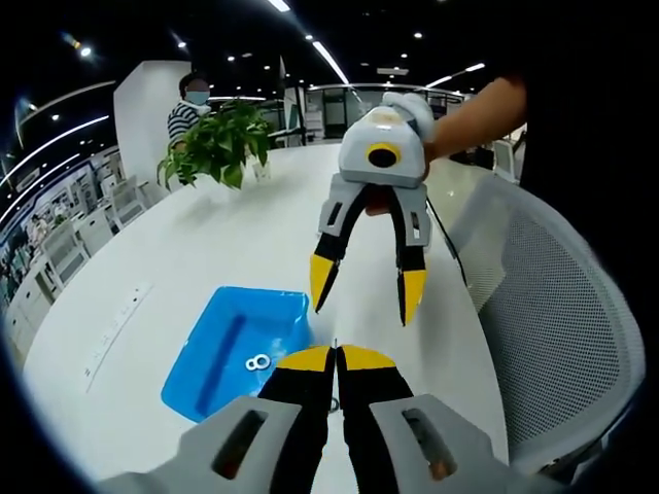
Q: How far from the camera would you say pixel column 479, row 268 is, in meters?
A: roughly 0.319 m
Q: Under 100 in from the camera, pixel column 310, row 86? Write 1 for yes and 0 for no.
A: 0
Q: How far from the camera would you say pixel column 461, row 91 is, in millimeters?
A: roughly 4109 mm
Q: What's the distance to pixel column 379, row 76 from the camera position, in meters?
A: roughly 4.362 m
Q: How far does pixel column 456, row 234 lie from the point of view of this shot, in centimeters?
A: roughly 38.0 cm
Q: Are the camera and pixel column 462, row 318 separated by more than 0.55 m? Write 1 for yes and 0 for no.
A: 0
